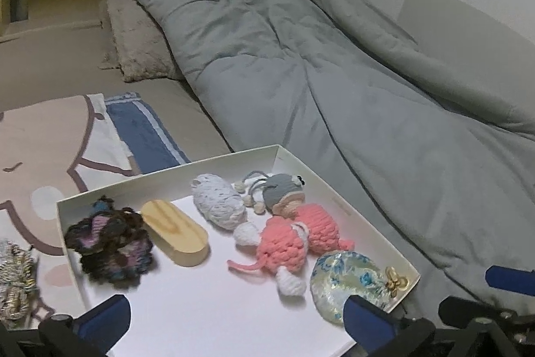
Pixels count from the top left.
Q: Okay, the dark crochet flower versus the floral satin pouch: which one's closer to the camera?
A: Between the dark crochet flower and the floral satin pouch, the one that comes first in depth is the dark crochet flower.
Q: To pick up the wooden oval block, how wide is it across in mm?
A: To fit around the wooden oval block, the fingers should spread 48 millimetres.
Q: what is distance of the blue folded cloth to the camera
I need it in mm.
A: Relative to the camera, the blue folded cloth sits at a depth of 487 millimetres.
Q: Please tell me the depth of the pink crochet doll as seen from the camera. I need it in mm.
A: Along the camera's viewing axis, the pink crochet doll is 326 millimetres out.
Q: The white shallow box or the bulky grey duvet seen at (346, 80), farther from camera?
A: In this photo, of the white shallow box and the bulky grey duvet, the more distant one is the bulky grey duvet.
